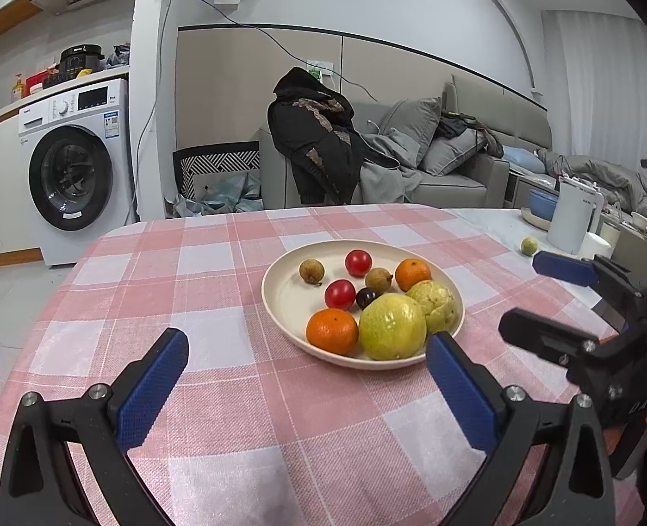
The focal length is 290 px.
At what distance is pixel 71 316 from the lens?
0.211m

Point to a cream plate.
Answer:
(287, 299)

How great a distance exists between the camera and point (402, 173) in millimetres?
1211

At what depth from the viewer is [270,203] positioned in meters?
1.421

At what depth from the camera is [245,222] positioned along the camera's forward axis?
45.9 centimetres

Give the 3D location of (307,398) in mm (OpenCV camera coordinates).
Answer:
(-11, 97, 187)

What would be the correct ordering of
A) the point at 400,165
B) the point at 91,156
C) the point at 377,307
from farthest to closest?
the point at 400,165 > the point at 91,156 > the point at 377,307

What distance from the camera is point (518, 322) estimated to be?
0.111 metres

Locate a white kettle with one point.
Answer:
(570, 222)

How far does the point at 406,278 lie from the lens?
0.293 meters

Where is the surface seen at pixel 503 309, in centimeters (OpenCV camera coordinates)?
(21.3, 5.8, 28.5)

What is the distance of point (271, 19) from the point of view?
1.250 m

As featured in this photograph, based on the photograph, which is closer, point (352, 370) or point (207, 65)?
point (352, 370)

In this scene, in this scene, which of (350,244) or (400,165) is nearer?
(350,244)

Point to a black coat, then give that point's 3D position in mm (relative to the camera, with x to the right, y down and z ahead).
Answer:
(314, 134), at (-26, -449, 926)

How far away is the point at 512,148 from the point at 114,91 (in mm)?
2548

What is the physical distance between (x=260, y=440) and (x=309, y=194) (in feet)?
3.019

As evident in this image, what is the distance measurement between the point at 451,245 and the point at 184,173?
1.555 metres

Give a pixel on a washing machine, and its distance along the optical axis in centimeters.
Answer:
[78, 172], 97.8 centimeters

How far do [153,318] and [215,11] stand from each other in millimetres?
1858

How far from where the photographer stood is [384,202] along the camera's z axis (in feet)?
3.838
